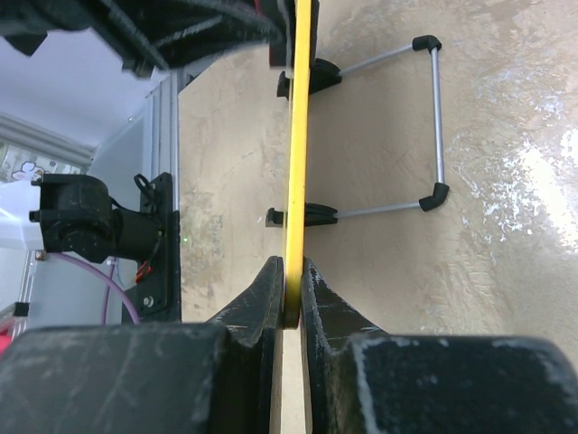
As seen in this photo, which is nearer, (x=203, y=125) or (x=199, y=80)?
(x=203, y=125)

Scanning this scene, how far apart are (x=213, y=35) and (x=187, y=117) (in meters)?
0.35

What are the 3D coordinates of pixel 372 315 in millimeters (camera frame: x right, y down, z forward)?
(61, 73, 282)

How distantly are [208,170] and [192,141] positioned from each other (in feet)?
0.23

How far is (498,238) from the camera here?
24.0 cm

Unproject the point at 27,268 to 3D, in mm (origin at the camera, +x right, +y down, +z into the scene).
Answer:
(-588, 101, 768)

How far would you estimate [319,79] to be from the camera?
365 millimetres

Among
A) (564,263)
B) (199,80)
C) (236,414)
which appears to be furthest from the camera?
(199,80)

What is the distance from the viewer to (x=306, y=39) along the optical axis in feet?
0.47

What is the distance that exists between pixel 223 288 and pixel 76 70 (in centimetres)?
45.2

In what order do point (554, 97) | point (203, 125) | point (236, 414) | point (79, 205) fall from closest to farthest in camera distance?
point (236, 414), point (554, 97), point (79, 205), point (203, 125)

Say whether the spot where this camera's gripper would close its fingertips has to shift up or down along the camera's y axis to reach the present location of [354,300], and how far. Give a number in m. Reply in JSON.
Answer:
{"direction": "down", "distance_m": 0.047}

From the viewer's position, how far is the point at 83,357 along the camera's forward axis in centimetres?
3.2

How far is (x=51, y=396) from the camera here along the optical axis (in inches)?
1.17

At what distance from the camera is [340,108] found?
13.98 inches

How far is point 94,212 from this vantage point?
0.39 m

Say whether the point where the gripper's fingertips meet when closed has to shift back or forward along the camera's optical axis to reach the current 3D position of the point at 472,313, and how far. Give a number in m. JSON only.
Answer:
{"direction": "forward", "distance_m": 0.089}

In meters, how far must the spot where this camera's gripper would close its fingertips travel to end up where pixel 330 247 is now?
0.18

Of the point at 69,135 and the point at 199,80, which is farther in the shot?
the point at 69,135

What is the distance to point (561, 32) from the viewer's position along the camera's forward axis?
0.809ft

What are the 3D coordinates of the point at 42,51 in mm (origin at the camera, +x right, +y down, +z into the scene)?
(-382, -257, 529)

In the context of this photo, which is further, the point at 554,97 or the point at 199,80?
the point at 199,80

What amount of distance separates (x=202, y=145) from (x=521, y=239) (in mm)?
401

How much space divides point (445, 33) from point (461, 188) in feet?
0.47

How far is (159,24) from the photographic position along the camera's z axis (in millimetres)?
207

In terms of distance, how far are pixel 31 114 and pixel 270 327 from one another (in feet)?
2.49

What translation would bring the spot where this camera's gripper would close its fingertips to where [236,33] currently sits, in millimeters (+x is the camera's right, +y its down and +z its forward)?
(-34, -131, 61)
